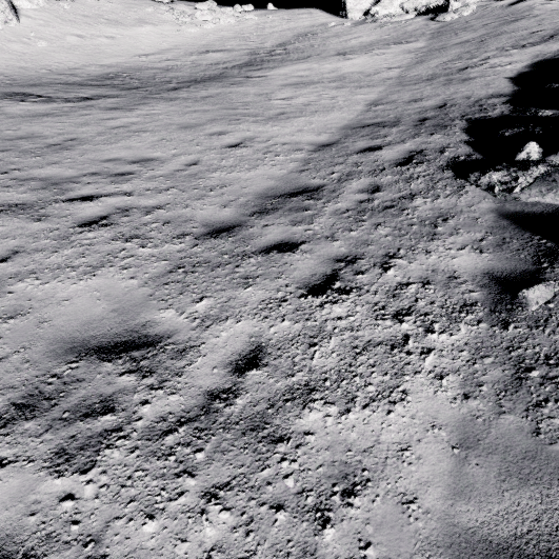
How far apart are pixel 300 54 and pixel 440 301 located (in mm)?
18430

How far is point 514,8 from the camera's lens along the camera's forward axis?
52.4 feet

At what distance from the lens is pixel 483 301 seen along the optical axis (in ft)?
12.1

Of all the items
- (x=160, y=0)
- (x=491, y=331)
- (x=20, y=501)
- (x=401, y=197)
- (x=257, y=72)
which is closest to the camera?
(x=20, y=501)

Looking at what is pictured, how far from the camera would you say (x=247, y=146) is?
8.46 metres

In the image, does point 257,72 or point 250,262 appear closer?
point 250,262

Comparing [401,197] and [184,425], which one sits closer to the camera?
[184,425]

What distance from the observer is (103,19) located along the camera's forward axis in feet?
78.3

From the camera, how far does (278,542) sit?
215 cm

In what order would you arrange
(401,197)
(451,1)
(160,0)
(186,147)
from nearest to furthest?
(401,197)
(186,147)
(451,1)
(160,0)

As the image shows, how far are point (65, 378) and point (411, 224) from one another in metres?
4.74

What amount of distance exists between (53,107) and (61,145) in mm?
4650

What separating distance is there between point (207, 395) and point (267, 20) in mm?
29680

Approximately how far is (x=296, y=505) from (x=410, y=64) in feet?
52.6

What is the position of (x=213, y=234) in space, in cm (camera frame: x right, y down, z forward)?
(-102, -69, 539)

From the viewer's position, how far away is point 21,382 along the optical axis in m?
3.28

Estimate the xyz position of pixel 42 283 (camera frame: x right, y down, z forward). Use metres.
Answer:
(-3.05, 0.07, 4.52)

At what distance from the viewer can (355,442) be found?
8.70ft

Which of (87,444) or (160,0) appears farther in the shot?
(160,0)

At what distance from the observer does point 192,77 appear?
53.0ft

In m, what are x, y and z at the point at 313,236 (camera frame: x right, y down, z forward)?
(0.51, -0.62, 5.03)

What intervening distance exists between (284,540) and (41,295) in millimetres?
4001

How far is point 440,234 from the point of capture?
15.5 feet
